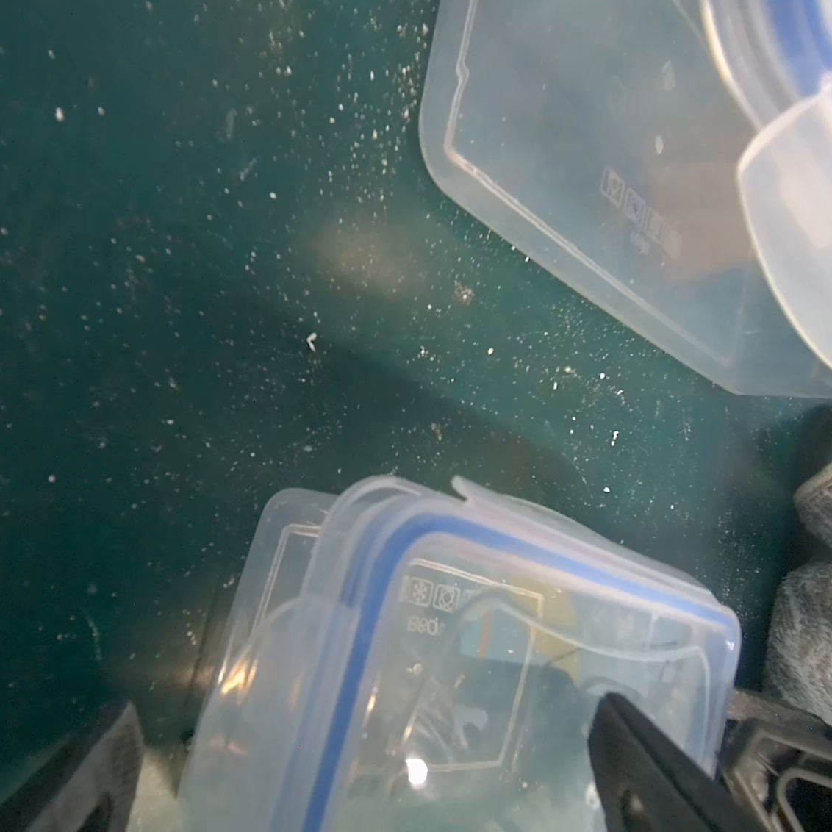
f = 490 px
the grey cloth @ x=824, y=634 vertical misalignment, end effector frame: 13 cm down
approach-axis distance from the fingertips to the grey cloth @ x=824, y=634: 13 cm
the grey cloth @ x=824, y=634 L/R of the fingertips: right
